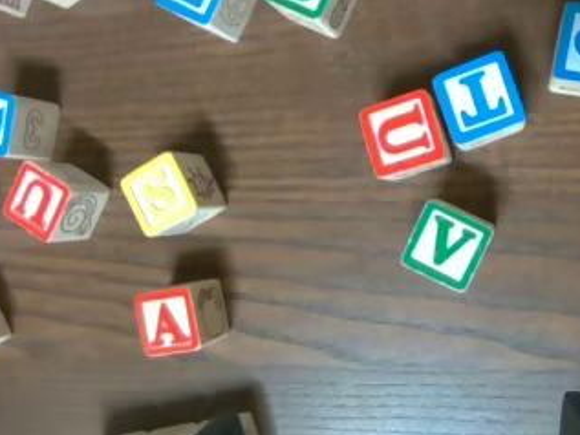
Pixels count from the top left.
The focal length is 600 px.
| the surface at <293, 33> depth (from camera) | 288 mm |
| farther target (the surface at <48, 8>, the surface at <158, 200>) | The surface at <48, 8> |
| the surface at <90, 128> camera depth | 330 mm |
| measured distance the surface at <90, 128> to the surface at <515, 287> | 230 mm |
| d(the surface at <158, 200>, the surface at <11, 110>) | 88 mm |
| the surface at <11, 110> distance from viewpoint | 309 mm |
